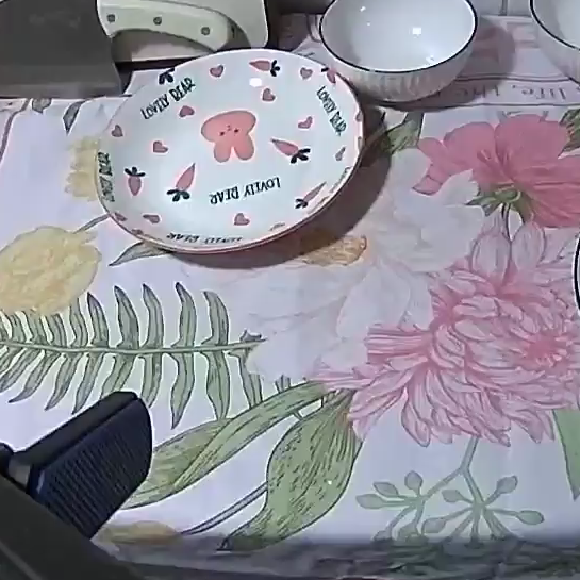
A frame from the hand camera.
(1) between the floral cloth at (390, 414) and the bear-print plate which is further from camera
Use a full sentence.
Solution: Of the floral cloth at (390, 414) and the bear-print plate, the camera is farther from the bear-print plate.
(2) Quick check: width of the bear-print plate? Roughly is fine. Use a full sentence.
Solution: The bear-print plate is roughly 194 mm across.
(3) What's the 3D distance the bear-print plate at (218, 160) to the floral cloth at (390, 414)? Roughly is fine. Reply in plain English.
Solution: Straight-line distance, the bear-print plate at (218, 160) to the floral cloth at (390, 414): 236 mm.
